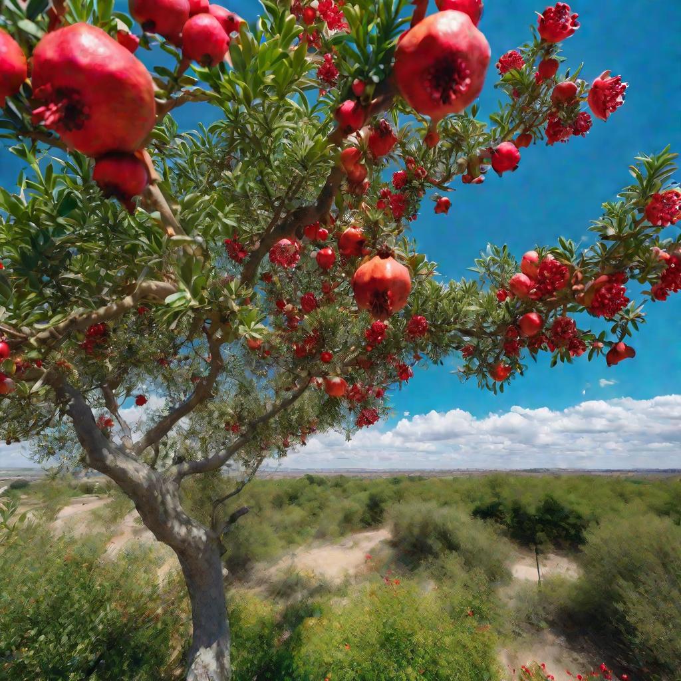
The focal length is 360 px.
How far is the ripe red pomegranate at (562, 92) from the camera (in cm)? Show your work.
Edge pixels: (551, 92), (577, 92)
Real size ≈ 15.5 cm
Apparent size = 577 - 551 = 26 px
Depth = focal length × real size / apparent size = 360 × 15.5 / 26 = 214.6 cm
